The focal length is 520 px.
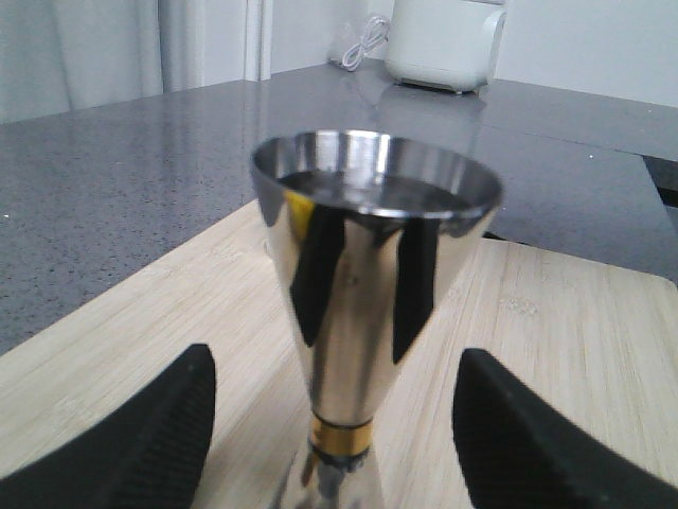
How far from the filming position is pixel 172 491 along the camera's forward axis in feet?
0.285

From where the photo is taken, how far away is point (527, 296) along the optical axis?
291 mm

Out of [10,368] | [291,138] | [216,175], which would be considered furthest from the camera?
[216,175]

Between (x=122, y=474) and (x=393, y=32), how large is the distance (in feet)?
3.375

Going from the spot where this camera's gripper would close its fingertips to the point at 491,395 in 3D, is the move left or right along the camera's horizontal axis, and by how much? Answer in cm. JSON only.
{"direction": "right", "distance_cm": 2.8}

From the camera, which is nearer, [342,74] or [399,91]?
[399,91]

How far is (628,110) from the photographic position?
103.8 centimetres

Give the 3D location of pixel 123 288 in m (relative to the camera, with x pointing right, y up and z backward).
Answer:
(-0.105, -0.027, -0.256)

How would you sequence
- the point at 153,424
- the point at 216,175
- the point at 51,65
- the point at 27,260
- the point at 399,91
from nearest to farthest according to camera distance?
the point at 153,424
the point at 27,260
the point at 216,175
the point at 51,65
the point at 399,91

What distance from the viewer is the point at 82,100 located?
0.623 m

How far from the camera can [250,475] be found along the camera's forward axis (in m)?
0.170

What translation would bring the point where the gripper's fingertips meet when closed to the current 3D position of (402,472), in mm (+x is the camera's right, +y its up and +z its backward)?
(21, -47, -60)

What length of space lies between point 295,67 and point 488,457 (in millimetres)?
1039

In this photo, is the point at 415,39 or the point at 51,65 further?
the point at 415,39

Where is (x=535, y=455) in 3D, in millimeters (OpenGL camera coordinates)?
(29, -33, -78)

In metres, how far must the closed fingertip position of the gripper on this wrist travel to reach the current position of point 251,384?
0.101

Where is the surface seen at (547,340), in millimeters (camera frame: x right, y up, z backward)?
(101, -52, -255)

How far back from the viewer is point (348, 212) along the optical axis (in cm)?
7.7

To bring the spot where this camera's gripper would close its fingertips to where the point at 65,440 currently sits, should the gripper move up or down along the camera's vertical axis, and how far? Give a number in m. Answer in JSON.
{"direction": "down", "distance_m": 0.036}

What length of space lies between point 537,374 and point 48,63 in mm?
574

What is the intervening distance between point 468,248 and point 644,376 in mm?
201

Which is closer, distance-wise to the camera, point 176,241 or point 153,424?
point 153,424

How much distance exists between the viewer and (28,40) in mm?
535

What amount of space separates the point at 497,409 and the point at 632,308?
0.242 m

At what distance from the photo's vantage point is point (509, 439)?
0.286ft

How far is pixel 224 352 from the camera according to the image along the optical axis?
0.729ft
